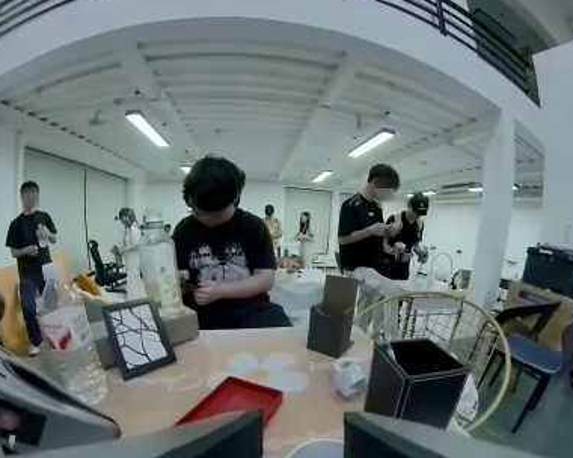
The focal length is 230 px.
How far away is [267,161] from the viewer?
511.7cm

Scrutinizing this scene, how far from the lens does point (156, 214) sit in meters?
0.490

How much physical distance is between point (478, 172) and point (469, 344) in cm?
398.3

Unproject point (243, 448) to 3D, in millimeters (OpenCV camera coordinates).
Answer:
(-20, 88, 65)

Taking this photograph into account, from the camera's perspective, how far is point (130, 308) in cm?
40.0

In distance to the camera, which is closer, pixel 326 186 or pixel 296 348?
pixel 296 348

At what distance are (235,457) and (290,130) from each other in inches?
156.66

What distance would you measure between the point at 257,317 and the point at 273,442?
0.685m

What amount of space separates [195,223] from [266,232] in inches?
12.10

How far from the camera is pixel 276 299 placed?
194.1 centimetres

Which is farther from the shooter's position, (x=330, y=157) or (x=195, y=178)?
(x=330, y=157)

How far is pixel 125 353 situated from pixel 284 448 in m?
0.334

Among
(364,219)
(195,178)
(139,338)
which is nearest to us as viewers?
(139,338)

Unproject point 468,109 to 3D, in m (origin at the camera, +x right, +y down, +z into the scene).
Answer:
(2.128, -1.628, 2.328)

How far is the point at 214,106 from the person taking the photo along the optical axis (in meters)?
2.961

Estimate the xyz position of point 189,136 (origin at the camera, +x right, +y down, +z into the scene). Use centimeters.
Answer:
(-154.0, -153.5, 364.0)

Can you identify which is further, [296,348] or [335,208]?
[335,208]

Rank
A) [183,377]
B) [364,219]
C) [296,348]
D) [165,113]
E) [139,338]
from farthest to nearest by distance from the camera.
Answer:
[165,113], [364,219], [296,348], [139,338], [183,377]

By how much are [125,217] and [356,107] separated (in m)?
4.432

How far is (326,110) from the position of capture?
2764mm

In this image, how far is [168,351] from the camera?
381mm

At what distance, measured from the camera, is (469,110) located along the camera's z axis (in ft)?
7.713

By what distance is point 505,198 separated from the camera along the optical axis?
5.651ft
